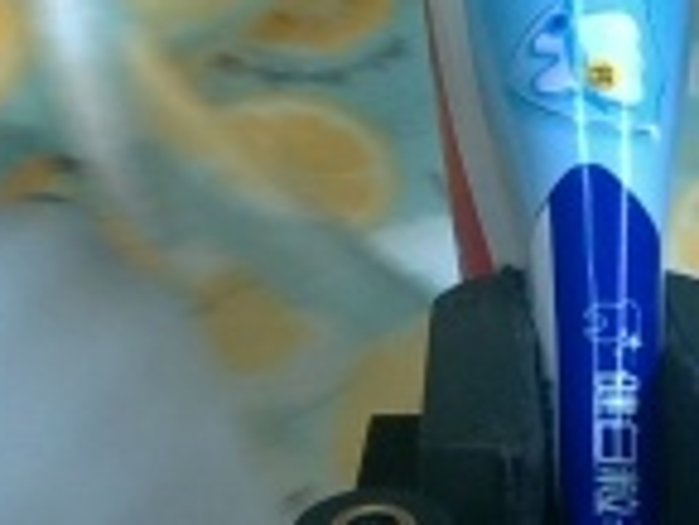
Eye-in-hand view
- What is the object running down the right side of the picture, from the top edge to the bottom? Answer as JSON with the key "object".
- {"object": "a light blue and dark blue tube with white writing, like a toothpaste tube"}
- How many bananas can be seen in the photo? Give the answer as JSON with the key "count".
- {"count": 0}
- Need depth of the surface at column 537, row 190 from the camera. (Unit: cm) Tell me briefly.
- In this image, the depth of the surface at column 537, row 190 is roughly 9.5 cm.
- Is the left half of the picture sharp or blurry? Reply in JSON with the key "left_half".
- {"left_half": "blurry"}
